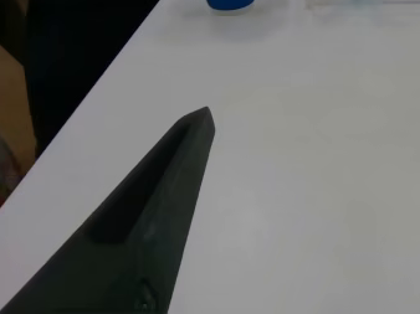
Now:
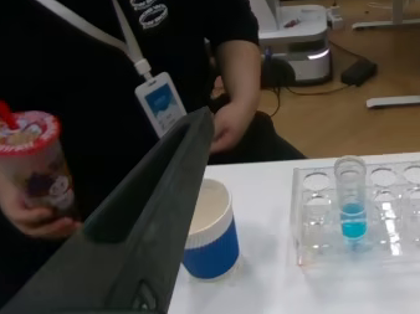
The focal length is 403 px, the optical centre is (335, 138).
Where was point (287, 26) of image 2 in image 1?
out of view
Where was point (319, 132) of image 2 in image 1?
hidden
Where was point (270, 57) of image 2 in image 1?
out of view
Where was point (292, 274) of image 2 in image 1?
[302, 13]
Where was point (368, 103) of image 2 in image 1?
hidden
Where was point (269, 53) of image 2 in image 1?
out of view
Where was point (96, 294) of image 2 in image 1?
on the gripper
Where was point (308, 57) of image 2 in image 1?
out of view
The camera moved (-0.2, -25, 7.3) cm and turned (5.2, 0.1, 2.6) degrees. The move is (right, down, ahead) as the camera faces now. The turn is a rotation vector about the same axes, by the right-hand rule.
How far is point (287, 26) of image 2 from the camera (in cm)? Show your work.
Same point in image 1: out of view, so can't triangulate
Estimated depth: about 206.8 cm
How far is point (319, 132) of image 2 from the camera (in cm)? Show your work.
Same point in image 1: hidden, so can't triangulate
Estimated depth: about 180.6 cm
